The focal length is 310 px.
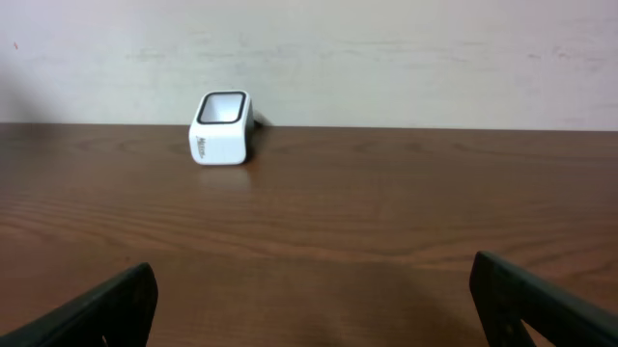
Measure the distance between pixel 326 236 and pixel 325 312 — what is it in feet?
0.31

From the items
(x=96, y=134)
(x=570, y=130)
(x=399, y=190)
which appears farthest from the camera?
(x=96, y=134)

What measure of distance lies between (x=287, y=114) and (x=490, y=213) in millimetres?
387

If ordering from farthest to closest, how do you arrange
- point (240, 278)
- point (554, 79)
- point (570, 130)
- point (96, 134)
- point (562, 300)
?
point (96, 134)
point (570, 130)
point (554, 79)
point (240, 278)
point (562, 300)

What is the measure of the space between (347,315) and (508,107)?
48.7 centimetres

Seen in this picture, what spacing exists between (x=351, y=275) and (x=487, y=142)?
381 mm

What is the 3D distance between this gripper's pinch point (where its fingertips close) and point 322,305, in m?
0.20

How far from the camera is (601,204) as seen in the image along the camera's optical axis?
37.8 centimetres

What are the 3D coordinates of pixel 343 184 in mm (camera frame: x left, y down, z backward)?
(-52, 17, -439)

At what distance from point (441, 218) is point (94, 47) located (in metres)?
0.68

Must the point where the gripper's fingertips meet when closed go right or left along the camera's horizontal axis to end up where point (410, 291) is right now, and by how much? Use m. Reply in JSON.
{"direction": "right", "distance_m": 0.096}

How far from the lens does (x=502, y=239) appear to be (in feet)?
1.10

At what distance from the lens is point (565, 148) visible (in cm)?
50.0

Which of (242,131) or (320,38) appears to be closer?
(242,131)

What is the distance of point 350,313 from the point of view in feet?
0.89

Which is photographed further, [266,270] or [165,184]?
[165,184]

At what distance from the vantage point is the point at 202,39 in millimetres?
562

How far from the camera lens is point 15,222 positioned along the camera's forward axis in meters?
0.40

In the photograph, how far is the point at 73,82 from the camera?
0.64m

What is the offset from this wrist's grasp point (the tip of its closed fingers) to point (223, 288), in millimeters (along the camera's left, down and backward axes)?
(78, 76, -203)

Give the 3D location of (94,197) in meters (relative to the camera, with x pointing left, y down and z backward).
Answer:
(0.300, 0.035, -0.440)

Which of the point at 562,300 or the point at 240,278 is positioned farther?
the point at 240,278

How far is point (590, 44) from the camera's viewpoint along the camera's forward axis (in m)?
0.48

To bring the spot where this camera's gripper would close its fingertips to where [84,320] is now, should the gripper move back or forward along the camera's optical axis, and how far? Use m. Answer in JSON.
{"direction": "back", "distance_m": 0.028}

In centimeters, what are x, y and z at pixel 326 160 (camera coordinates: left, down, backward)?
(-3.3, -1.9, -50.1)

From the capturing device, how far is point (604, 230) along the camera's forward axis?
1.117ft

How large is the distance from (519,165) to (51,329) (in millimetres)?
547
